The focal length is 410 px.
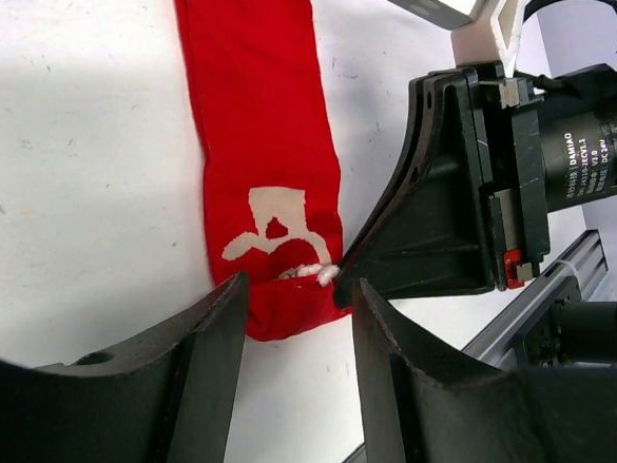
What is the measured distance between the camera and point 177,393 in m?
0.076

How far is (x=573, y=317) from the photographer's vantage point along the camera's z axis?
407 mm

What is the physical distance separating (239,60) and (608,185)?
0.598 ft

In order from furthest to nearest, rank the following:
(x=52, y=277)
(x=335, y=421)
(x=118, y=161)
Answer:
(x=335, y=421) → (x=118, y=161) → (x=52, y=277)

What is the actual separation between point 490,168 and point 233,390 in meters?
0.135

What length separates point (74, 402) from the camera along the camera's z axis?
1.86 inches

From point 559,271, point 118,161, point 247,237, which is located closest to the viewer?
point 118,161

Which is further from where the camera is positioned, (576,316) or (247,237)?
(576,316)

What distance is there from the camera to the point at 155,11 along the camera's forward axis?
18.8 centimetres

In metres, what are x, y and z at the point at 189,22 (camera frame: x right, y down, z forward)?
(-0.055, -0.097, 0.193)

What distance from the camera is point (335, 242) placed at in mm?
228

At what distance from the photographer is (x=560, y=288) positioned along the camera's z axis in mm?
463

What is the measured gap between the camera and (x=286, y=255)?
20.3 cm

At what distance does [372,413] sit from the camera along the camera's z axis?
0.313ft

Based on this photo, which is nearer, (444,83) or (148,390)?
(148,390)

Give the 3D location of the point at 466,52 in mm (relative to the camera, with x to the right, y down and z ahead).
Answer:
(71, -81, 184)

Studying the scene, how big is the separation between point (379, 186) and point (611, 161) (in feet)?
0.445

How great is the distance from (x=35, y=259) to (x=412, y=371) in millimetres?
136

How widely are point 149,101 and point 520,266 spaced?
0.178m

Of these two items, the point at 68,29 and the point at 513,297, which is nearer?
the point at 68,29

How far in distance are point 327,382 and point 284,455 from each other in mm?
43

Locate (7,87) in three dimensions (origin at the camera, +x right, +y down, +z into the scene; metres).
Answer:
(-0.105, -0.051, 0.146)

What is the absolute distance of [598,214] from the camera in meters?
0.623
